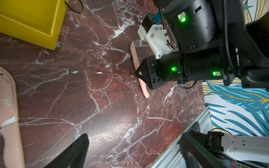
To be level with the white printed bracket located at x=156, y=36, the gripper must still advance 16.5 cm.
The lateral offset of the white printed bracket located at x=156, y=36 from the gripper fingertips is 4.8 cm to the right.
